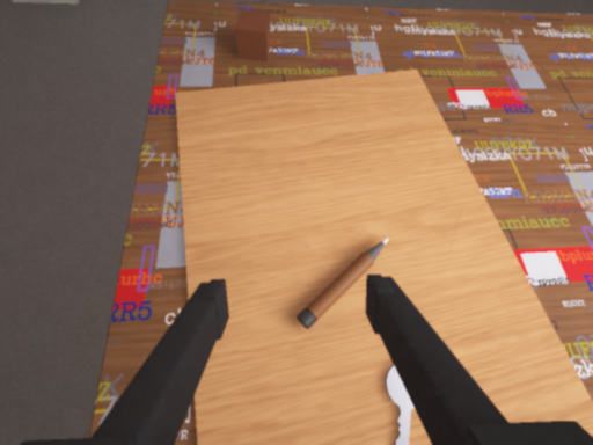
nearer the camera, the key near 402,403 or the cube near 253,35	The key
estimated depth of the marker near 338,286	19.2 centimetres
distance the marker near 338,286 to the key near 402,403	8.1 centimetres
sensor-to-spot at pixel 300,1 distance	156.5 centimetres
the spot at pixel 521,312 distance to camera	20.6 centimetres
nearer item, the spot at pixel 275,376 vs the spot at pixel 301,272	The spot at pixel 275,376
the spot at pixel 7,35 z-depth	130.8 centimetres
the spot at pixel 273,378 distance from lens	17.8 centimetres
